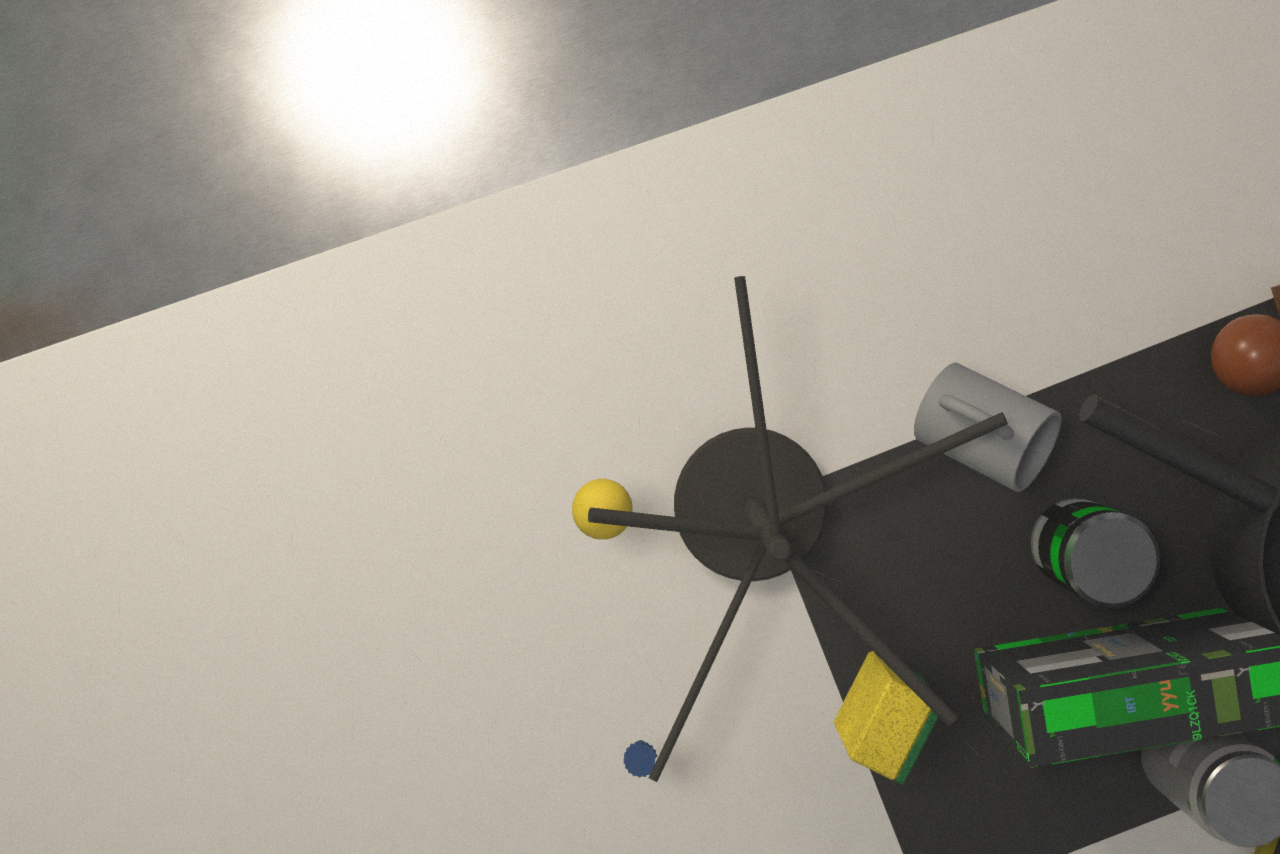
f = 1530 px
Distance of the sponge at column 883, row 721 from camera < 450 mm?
No
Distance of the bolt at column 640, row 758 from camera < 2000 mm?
Yes
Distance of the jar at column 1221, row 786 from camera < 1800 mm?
Yes
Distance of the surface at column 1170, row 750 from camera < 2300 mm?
Yes
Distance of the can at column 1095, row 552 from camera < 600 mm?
No
